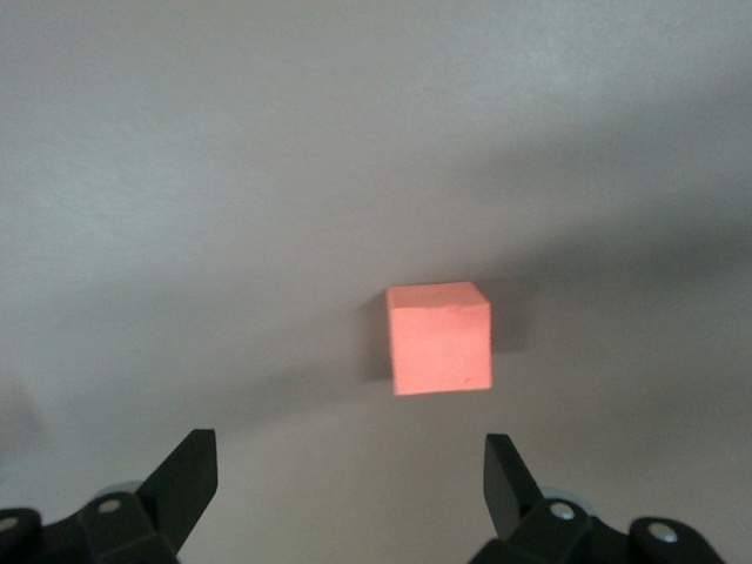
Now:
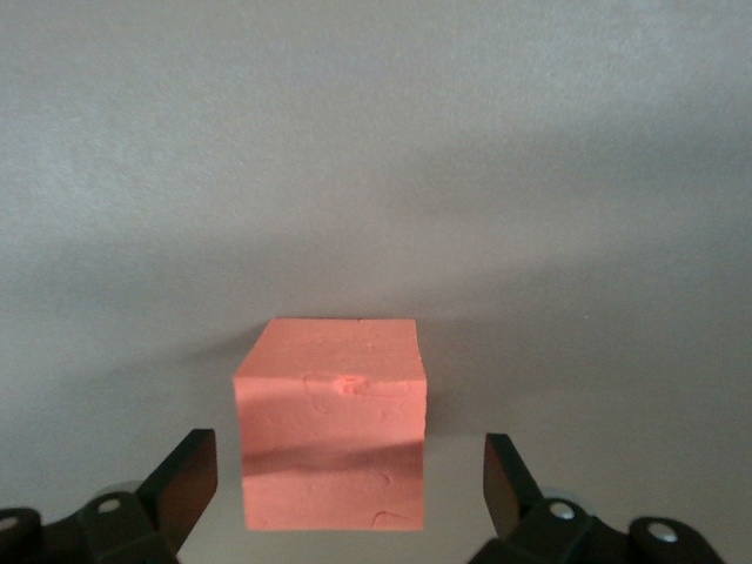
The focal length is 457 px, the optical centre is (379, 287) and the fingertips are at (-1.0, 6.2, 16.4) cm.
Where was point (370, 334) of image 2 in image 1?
[451, 289]
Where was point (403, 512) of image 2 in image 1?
[480, 378]
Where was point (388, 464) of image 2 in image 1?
[471, 350]
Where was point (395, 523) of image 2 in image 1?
[475, 384]
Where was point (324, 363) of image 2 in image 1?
[435, 301]
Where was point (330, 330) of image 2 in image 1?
[426, 289]
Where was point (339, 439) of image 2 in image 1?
[446, 338]
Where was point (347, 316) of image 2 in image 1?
[432, 282]
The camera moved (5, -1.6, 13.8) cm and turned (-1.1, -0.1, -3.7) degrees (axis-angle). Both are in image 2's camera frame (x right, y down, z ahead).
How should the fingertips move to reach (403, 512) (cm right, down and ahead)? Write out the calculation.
Same point in image 1: (480, 378)
Lens distortion: small
Corrected for the turn = (480, 378) rotated by (1.1, 0.1, 3.7) degrees = (475, 375)
Shift in y = 375 - 512 = -137 px
Pixels from centre = 375 - 287 = 88 px
Depth = (focal length * move down - pixels from centre * move ahead) / shift = (457 * (-1.6) - 88 * 13.8) / (-137) = (-731.2 - 1214.4) / (-137) = -1945.6 / (-137) = 14.2 cm
Right of the camera = (x - centre x) * depth / focal length = (403 - 379) * 14.2 / 457 = 0.7 cm
Down from the camera = (y - centre y) * depth / focal length = (512 - 287) * 14.2 / 457 = 7.0 cm
Offset = (right, down, depth) - fingertips = (0.7, 7.0, 14.2) - (-1.0, 6.2, 16.4) = (1.7, 0.8, -2.2) cm
If I closed now, would that point be between the fingertips? yes
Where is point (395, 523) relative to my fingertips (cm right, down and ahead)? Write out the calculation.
Same point in image 1: (475, 384)
Lens distortion: small
Corrected for the turn = (475, 384) rotated by (1.1, 0.1, 3.7) degrees = (469, 381)
Shift in y = 381 - 523 = -142 px
Pixels from centre = 381 - 287 = 94 px
Depth = (focal length * move down - pixels from centre * move ahead) / shift = (457 * (-1.6) - 94 * 13.8) / (-142) = (-731.2 - 1297.2) / (-142) = -2028.4 / (-142) = 14.3 cm
Right of the camera = (x - centre x) * depth / focal length = (395 - 379) * 14.3 / 457 = 0.5 cm
Down from the camera = (y - centre y) * depth / focal length = (523 - 287) * 14.3 / 457 = 7.4 cm
Offset = (right, down, depth) - fingertips = (0.5, 7.4, 14.3) - (-1.0, 6.2, 16.4) = (1.5, 1.2, -2.1) cm
If I closed now, would that point be between the fingertips? maybe
